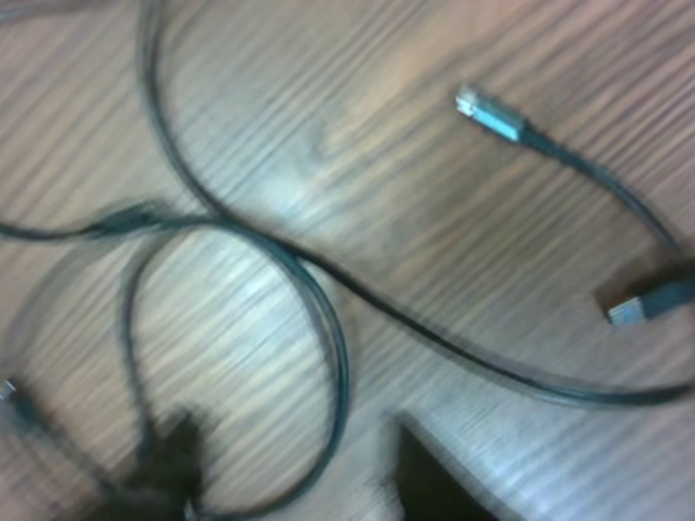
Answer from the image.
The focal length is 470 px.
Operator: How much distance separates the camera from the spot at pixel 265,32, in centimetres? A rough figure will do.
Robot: The depth of the spot at pixel 265,32 is 20 centimetres.
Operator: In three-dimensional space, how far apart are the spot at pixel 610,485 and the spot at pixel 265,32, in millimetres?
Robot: In the real scene, the spot at pixel 610,485 and the spot at pixel 265,32 are separated by 248 millimetres, point to point.
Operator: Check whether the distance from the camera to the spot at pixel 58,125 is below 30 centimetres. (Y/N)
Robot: Y
